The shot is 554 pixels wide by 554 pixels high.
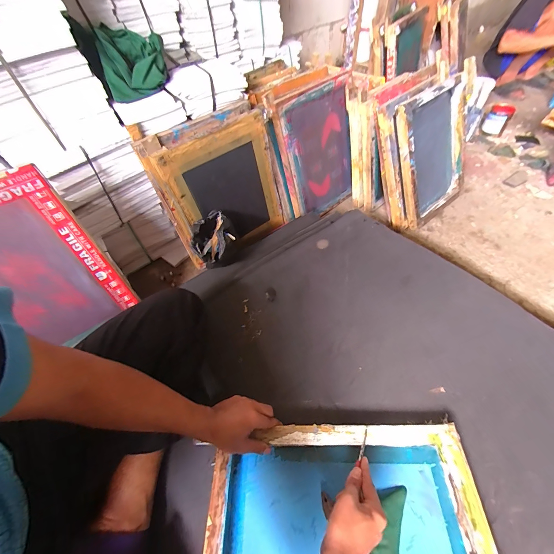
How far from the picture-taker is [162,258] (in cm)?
103.9

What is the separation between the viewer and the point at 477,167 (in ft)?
3.989

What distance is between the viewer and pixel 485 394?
1.898 feet

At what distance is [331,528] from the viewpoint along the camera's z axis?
386mm

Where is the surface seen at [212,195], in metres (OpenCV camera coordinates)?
(-0.203, -0.260, 0.847)

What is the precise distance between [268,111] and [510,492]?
102.8 centimetres

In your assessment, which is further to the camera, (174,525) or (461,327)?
(461,327)

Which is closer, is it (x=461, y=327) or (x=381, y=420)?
(x=381, y=420)

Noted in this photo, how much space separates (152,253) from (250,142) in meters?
0.537

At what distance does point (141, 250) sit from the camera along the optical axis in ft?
3.189

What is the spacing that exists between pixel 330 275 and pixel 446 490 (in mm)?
512

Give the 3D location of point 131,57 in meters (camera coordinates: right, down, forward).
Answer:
(-0.378, -0.575, 0.691)

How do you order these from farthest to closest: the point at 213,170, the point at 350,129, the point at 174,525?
the point at 350,129 → the point at 213,170 → the point at 174,525

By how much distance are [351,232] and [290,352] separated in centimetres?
43.9

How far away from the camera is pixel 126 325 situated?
53.2cm

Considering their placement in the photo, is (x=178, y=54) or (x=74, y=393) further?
(x=178, y=54)

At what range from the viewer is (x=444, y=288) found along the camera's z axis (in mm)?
745

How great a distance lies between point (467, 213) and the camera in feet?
3.529

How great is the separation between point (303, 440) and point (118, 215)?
82.0 centimetres

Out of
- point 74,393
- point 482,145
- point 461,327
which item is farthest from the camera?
point 482,145

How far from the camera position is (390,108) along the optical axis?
31.96 inches

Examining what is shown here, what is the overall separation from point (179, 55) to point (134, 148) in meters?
0.422

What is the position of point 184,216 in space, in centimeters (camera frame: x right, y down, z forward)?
(-28.7, -19.0, 83.8)
